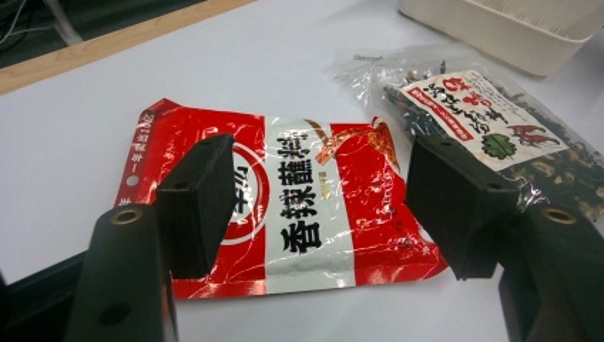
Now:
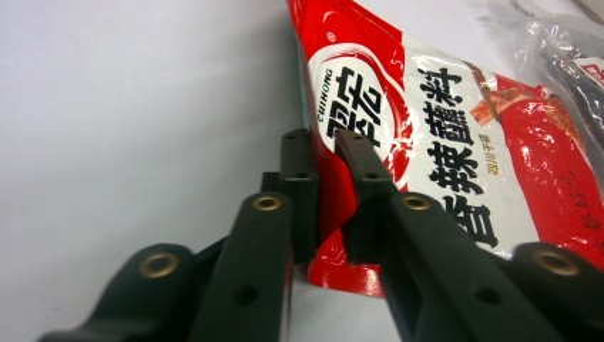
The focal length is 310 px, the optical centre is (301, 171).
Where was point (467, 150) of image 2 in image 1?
[309, 187]
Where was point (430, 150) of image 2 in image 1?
[281, 196]
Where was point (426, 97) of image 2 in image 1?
[282, 158]
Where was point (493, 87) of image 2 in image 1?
[329, 135]
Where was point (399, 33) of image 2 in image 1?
[261, 119]
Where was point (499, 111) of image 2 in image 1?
[335, 150]
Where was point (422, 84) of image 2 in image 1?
[279, 150]
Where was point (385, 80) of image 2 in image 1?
[251, 157]
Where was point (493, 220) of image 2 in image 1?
[321, 230]
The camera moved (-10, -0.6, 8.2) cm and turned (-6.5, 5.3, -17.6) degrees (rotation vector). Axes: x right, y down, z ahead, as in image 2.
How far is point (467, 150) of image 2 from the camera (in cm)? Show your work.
Same point in image 1: (309, 187)
Lens distortion: small
With the camera's turn undone = (309, 187) rotated by (6.5, -5.3, 17.6) degrees = (281, 150)
Parallax in x = 281 − 467 = -186 px
Pixels from centre = 281 − 301 = -20 px
Depth = (focal length × move right − pixels from centre × move ahead) ÷ parallax = (310 × (-10) − (-20) × 8.2) ÷ (-186) = (-3100 − (-164)) ÷ (-186) = -2936 ÷ (-186) = 15.8 cm
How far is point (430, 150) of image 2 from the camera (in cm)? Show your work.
Same point in image 1: (281, 196)
Lens distortion: small
With the camera's turn undone = (281, 196) rotated by (6.5, -5.3, 17.6) degrees = (251, 150)
Parallax in x = 251 − 430 = -179 px
Pixels from centre = 251 − 301 = -50 px
Depth = (focal length × move right − pixels from centre × move ahead) ÷ parallax = (310 × (-10) − (-50) × 8.2) ÷ (-179) = (-3100 − (-410)) ÷ (-179) = -2690 ÷ (-179) = 15.0 cm
